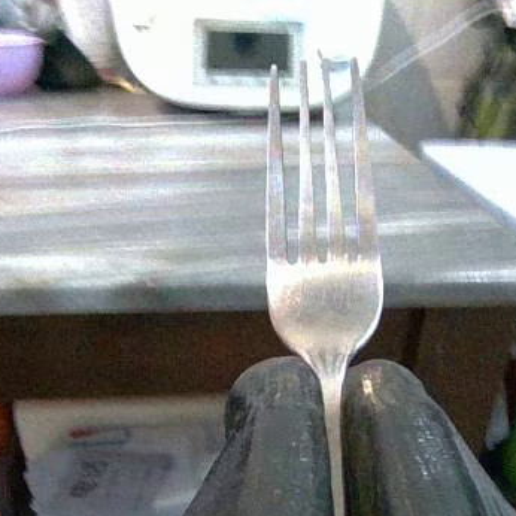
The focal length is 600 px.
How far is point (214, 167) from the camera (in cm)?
46.8
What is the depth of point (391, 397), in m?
0.080
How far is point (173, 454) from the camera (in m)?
0.833
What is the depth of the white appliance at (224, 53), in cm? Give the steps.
Physical span ≈ 26.3 cm
Edge pixels: (123, 53), (372, 53)
Apparent span = 372 - 123 = 249 px
Distance from the camera = focal length * physical span / apparent span = 600 * 26.3 / 249 = 63.4 cm
